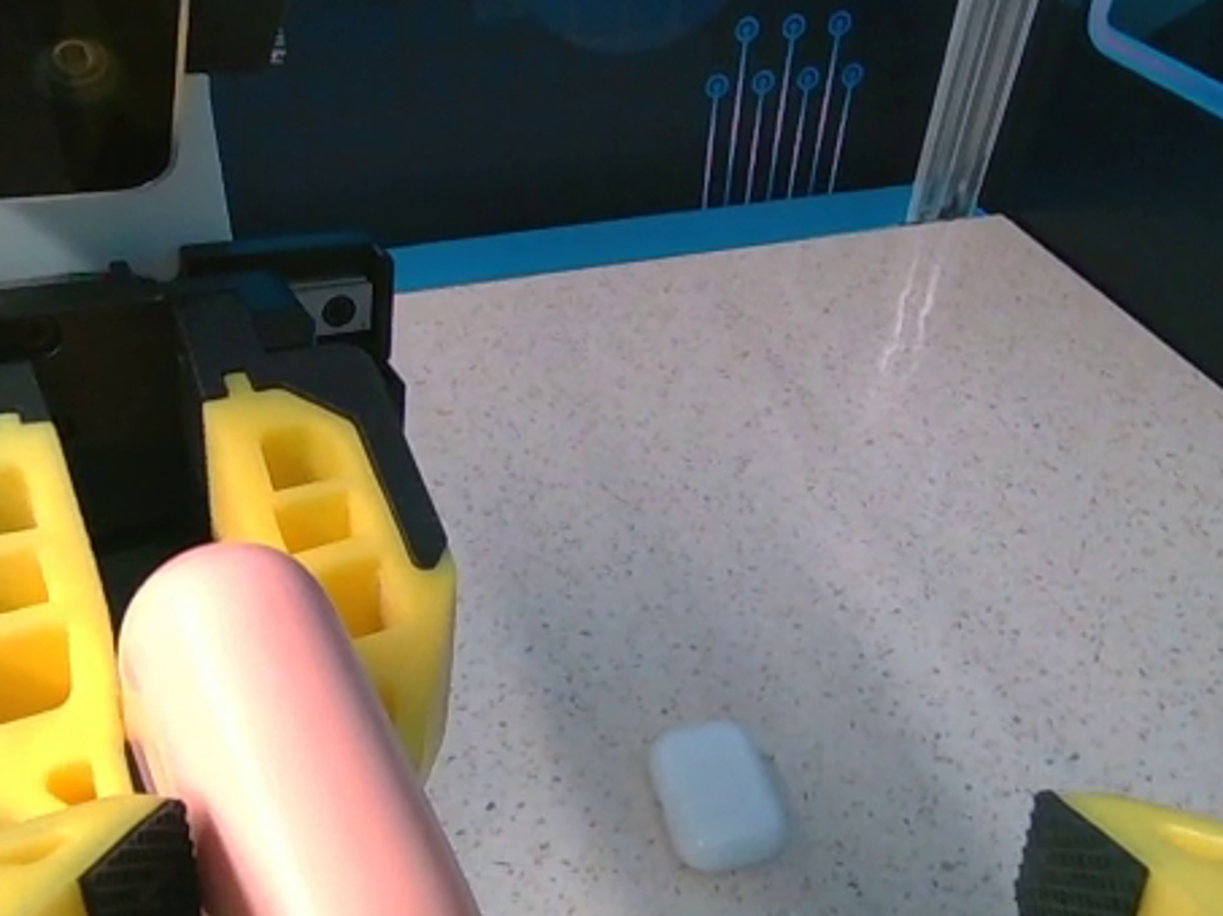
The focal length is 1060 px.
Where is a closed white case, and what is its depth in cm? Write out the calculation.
Location: (716, 795)
Opposite edges: (699, 724), (740, 867)
Apparent size = √((740 - 699)² + (867 - 724)²) = 149 px
True size ≈ 5.7 cm
Distance = focal length × true size / apparent size = 1060 × 5.7 / 149 = 40.6 cm
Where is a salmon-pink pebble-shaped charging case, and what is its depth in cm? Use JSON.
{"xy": [298, 836], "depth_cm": 8.9}
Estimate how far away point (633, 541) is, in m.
0.53
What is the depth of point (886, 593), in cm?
51.4
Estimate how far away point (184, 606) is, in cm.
10.2
